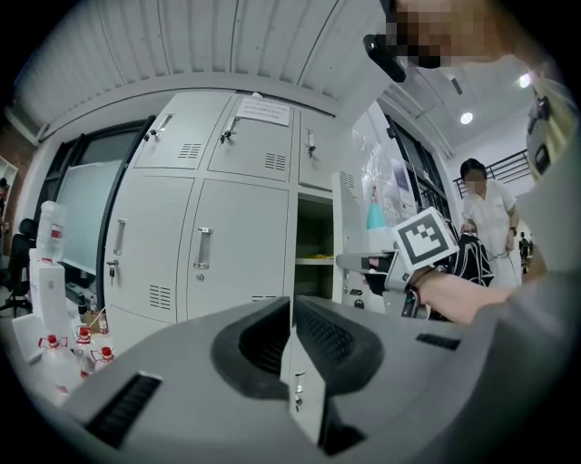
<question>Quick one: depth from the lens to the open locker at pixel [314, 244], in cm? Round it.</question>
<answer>87 centimeters</answer>
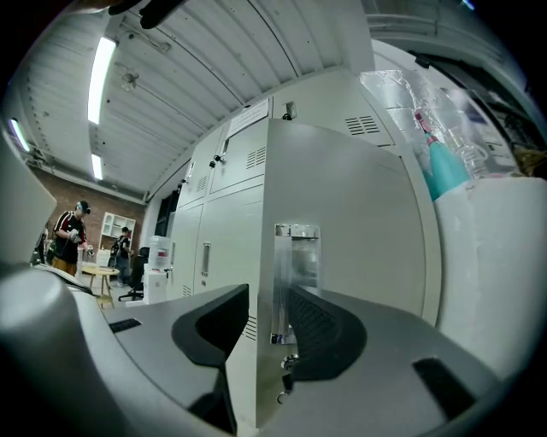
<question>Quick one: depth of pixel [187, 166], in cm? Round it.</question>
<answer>207 centimeters</answer>
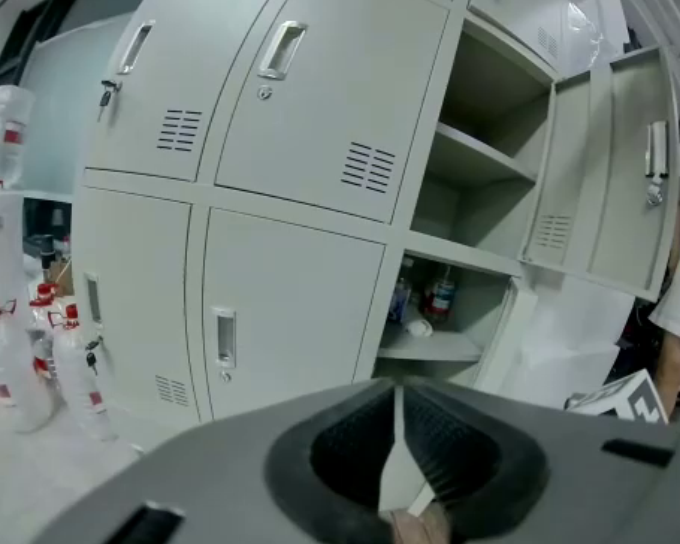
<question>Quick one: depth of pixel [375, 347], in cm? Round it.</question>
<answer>37 centimeters</answer>
